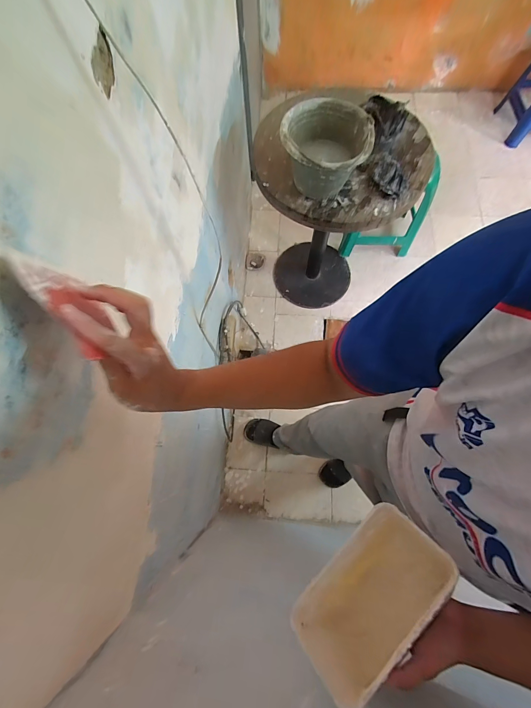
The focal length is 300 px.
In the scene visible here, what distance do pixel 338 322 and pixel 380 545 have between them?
1.321m

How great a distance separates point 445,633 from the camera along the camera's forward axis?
401 millimetres

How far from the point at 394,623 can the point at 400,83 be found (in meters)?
2.922

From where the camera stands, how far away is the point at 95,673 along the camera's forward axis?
1.263 ft

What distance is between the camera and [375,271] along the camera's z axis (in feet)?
5.543

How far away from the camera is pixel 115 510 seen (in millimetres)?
450

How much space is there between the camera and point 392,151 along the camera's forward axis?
3.286 feet

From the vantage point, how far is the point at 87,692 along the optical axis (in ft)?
1.164

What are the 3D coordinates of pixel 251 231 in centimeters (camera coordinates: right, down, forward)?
(-8.4, -75.5, 184.2)

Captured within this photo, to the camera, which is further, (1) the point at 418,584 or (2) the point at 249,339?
(2) the point at 249,339

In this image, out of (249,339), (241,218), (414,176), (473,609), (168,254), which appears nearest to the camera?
(473,609)

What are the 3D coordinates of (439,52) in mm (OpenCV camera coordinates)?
(1084, -1882, 1875)

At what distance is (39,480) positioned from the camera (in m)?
0.303

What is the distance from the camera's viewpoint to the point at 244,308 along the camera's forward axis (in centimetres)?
163.2

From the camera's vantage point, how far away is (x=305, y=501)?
4.466ft

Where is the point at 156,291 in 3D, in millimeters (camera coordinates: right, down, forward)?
(-212, -122, 584)

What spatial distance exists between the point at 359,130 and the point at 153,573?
120.7cm

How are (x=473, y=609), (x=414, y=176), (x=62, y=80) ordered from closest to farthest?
1. (x=62, y=80)
2. (x=473, y=609)
3. (x=414, y=176)

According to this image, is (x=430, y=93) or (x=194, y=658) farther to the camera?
(x=430, y=93)

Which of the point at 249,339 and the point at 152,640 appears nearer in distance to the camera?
the point at 152,640

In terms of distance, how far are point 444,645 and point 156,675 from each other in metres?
0.381

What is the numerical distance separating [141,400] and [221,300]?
85.4cm

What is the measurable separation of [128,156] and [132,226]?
0.097 m
